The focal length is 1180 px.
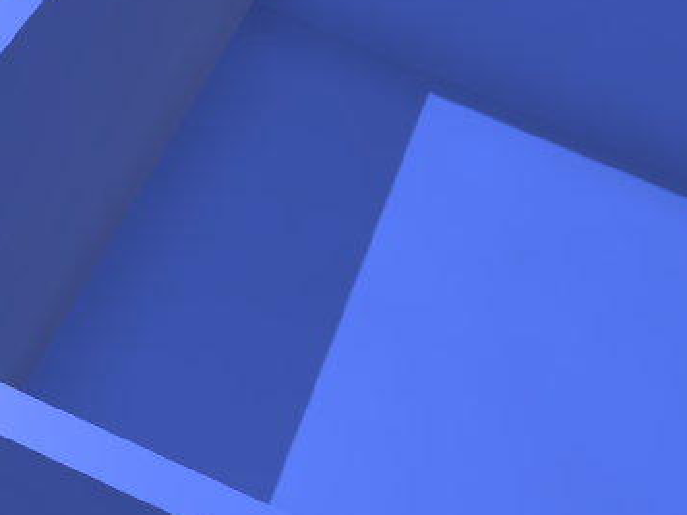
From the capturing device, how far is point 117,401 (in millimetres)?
460

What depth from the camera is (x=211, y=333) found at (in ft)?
1.609

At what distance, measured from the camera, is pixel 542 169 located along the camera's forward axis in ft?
1.979

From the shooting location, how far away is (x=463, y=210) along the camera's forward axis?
0.572m

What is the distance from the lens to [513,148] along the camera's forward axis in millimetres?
607

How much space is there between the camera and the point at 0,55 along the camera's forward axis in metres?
0.259

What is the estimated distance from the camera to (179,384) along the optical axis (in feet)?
1.549

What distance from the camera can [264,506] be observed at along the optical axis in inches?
8.35
